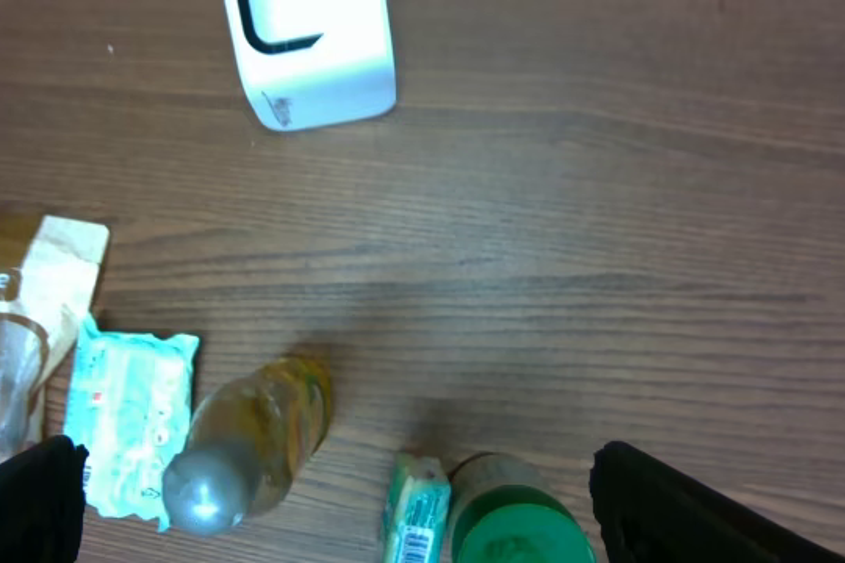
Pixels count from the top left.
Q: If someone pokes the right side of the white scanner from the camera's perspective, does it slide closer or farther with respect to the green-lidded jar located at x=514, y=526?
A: farther
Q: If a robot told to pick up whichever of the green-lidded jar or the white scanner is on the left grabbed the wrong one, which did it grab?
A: the green-lidded jar
